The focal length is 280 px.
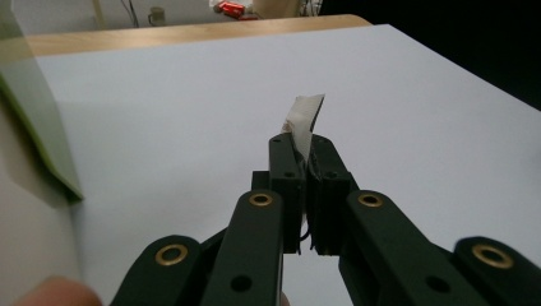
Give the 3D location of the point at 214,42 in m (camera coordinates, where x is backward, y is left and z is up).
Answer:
(-0.365, 0.074, 0.146)

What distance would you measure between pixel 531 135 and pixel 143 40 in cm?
51.0

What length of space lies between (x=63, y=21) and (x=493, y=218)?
2.066 m

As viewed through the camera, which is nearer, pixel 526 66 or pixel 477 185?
pixel 477 185

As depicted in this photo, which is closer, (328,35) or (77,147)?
(77,147)

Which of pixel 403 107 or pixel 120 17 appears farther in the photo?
pixel 120 17

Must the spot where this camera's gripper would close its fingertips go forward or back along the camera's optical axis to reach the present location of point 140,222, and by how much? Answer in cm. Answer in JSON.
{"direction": "forward", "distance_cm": 7.0}

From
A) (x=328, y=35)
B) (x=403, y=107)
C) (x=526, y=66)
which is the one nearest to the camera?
(x=403, y=107)

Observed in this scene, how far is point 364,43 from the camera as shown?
1.449 feet

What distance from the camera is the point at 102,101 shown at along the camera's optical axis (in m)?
0.256

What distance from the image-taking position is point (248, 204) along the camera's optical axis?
7.3 centimetres

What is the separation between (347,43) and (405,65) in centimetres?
9.2

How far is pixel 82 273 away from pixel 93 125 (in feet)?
0.421

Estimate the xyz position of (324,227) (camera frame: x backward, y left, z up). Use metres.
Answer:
(-0.084, -0.016, -0.023)

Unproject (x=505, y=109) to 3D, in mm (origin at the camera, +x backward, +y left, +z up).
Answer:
(-373, -319, 60)

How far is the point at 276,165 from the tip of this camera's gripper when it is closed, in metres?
0.025

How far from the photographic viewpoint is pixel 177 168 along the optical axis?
216mm

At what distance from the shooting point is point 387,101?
1.098 feet

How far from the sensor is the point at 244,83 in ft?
1.019

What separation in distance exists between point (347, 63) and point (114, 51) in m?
0.296

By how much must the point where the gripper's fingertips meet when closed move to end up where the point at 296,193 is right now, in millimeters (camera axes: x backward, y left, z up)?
(30, 2, -10)

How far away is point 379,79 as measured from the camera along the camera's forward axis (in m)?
0.370

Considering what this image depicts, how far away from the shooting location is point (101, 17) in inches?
61.51

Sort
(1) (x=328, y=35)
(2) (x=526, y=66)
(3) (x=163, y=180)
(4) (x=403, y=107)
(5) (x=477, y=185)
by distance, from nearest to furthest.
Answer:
(3) (x=163, y=180)
(5) (x=477, y=185)
(4) (x=403, y=107)
(1) (x=328, y=35)
(2) (x=526, y=66)

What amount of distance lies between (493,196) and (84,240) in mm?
331

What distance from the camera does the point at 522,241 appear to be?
0.225m

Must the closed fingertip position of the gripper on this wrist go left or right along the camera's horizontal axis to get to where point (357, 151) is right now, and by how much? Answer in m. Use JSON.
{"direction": "right", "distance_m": 0.074}
